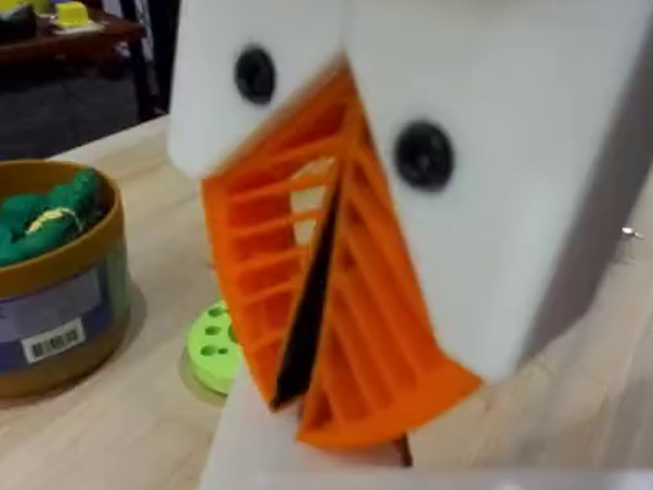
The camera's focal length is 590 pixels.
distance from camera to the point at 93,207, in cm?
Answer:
39.7 centimeters
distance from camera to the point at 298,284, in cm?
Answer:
14.3 centimeters
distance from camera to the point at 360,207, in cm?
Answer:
12.0 centimeters
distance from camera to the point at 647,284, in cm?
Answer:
46.8 centimeters
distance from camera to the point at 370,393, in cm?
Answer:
13.1 centimeters
